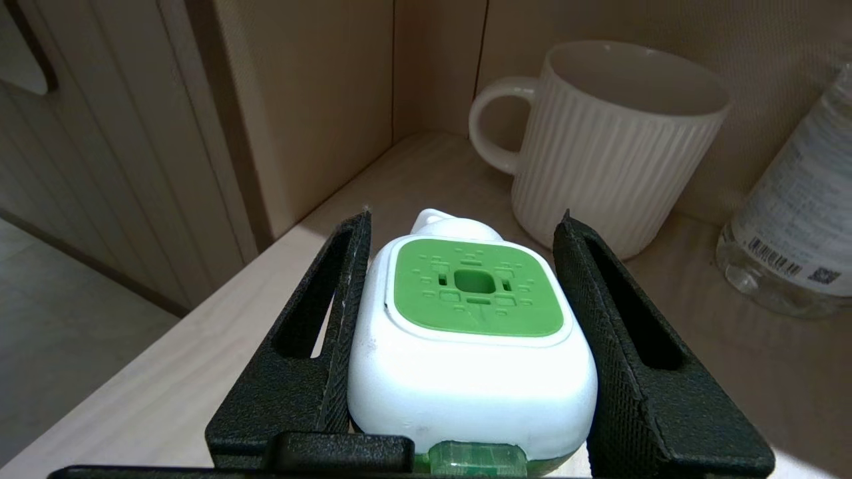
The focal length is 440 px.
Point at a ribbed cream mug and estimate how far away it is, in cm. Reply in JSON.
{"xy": [628, 112], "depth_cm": 19.4}
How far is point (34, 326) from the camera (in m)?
1.05
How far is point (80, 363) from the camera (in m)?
0.99
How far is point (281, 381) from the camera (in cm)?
7.2
